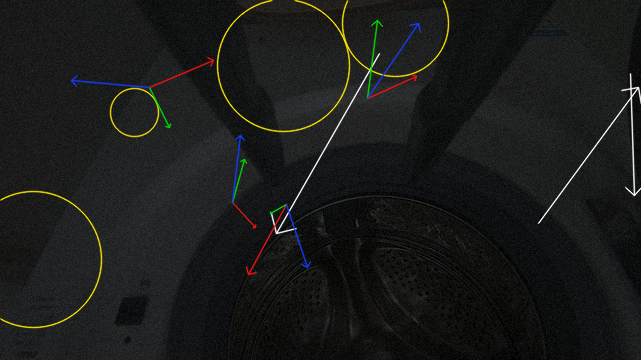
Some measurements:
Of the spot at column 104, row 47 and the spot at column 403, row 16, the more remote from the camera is the spot at column 104, row 47.
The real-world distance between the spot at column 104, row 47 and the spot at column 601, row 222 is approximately 78.7cm.
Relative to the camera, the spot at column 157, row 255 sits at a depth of 28.2cm.
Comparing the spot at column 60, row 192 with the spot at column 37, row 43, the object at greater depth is the spot at column 60, row 192.
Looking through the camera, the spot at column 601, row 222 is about 24.6cm away.
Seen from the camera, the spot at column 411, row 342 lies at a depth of 61.6cm.
